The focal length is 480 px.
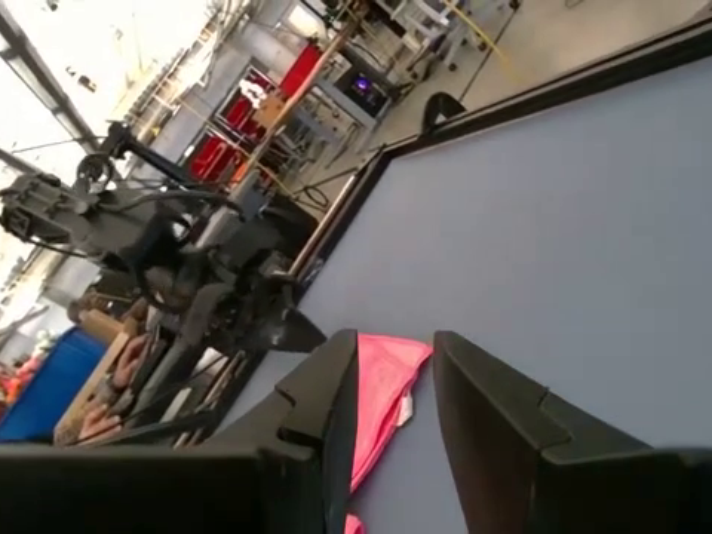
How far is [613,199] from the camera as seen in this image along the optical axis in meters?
0.316

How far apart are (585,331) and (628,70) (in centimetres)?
23.6

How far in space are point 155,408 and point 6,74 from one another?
3.408 meters

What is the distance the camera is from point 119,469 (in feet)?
0.111

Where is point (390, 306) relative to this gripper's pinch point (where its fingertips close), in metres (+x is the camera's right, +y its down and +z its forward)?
(0.026, 0.021, 0.386)

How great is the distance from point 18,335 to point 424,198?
158.44 inches

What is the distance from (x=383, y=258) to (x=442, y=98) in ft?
0.887

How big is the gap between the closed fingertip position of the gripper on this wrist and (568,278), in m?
0.234

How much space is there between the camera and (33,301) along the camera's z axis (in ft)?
12.040

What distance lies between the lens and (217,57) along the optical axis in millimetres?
4138

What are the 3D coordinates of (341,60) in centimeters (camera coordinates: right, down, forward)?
(-12.8, -187.0, 435.3)

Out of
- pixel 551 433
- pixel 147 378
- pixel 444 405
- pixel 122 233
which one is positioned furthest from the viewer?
pixel 147 378

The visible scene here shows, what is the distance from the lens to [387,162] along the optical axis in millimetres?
825

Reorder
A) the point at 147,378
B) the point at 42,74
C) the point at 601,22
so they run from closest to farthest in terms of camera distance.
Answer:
the point at 147,378
the point at 601,22
the point at 42,74

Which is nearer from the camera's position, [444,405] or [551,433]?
[551,433]

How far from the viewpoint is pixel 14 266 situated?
364.9cm

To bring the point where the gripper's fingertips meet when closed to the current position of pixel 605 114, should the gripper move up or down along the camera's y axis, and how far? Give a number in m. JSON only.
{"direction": "up", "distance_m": 0.140}

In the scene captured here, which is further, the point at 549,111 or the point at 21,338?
the point at 21,338

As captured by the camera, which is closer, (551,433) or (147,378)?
(551,433)

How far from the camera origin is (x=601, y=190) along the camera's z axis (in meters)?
0.331

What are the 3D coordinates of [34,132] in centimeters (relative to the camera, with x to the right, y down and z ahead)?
(-247.7, -103.6, 365.7)

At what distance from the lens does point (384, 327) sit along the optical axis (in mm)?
477

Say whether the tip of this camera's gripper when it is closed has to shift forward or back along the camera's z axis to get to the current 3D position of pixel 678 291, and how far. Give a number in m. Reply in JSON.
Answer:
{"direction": "forward", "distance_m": 0.126}

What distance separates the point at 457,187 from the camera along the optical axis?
533 millimetres

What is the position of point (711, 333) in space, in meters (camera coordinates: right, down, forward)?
(0.156, 0.029, 0.212)

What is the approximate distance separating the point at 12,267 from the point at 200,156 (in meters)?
1.722

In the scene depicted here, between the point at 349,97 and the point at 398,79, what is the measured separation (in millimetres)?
488
